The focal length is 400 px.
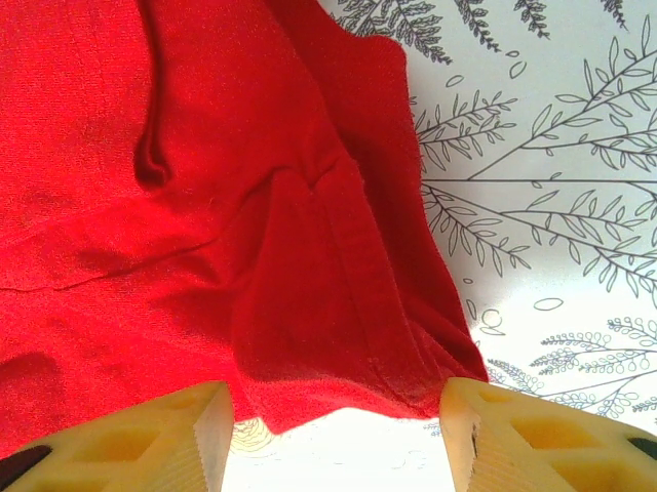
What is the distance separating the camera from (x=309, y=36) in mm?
114

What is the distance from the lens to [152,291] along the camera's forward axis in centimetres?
12.5

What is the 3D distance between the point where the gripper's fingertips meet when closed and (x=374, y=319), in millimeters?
21

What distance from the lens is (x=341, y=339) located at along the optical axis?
101mm

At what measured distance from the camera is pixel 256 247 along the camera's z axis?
0.384ft

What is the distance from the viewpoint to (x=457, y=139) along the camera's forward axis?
117 mm

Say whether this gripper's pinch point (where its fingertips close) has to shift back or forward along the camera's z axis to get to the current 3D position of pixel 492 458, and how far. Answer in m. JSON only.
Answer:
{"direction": "back", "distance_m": 0.027}

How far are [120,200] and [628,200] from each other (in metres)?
0.146

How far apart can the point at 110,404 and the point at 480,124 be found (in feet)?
0.520

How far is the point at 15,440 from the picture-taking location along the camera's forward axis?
152 mm

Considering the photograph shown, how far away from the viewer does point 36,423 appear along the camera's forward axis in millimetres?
149

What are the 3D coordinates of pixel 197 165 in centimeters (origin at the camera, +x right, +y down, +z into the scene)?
(-3.9, -2.3, 11.6)

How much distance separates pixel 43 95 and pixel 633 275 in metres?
0.176

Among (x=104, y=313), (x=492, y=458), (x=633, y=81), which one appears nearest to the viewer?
(x=492, y=458)

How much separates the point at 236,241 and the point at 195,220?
1.4 centimetres

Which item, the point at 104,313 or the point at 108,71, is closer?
the point at 108,71

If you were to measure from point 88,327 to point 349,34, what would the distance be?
0.131m

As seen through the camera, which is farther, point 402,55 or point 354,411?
point 354,411

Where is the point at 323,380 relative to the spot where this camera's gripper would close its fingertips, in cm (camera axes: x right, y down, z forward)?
(-0.3, -0.1, 0.9)

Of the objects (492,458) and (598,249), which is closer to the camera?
(492,458)

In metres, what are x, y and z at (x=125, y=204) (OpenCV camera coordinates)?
(-0.063, -0.013, 0.122)

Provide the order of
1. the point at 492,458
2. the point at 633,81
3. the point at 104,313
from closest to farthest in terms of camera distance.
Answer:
the point at 492,458 < the point at 633,81 < the point at 104,313

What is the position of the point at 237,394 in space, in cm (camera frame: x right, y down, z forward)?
(-3.2, 5.0, 13.5)

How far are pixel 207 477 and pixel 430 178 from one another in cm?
9.5

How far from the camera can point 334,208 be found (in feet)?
0.339

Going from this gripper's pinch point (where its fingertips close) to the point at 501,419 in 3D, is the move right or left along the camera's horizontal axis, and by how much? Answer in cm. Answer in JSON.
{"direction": "right", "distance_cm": 2.9}

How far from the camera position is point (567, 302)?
117 millimetres
